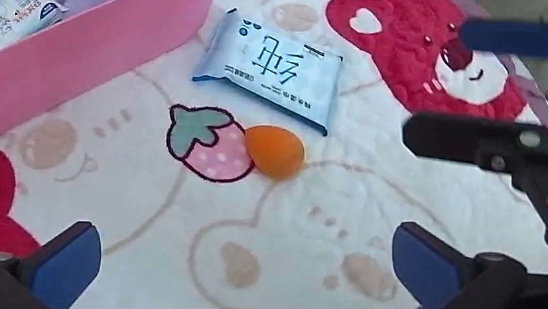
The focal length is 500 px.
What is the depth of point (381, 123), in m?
0.455
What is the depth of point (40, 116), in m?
0.383
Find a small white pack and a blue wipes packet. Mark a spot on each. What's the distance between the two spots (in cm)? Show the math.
Small white pack: at (15, 22), depth ≈ 37.8 cm
Blue wipes packet: at (271, 72), depth ≈ 43.1 cm
Difference across the image ≈ 21.7 cm
Depth difference = 43.1 − 37.8 = 5.3 cm
Distance = √(difference across the image² + depth difference²) = √(21.7² + 5.3²) = 22.3 cm
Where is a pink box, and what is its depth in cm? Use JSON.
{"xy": [52, 75], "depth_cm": 34.2}
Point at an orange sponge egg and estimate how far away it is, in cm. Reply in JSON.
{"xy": [274, 151], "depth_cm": 39.8}
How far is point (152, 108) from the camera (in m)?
0.410
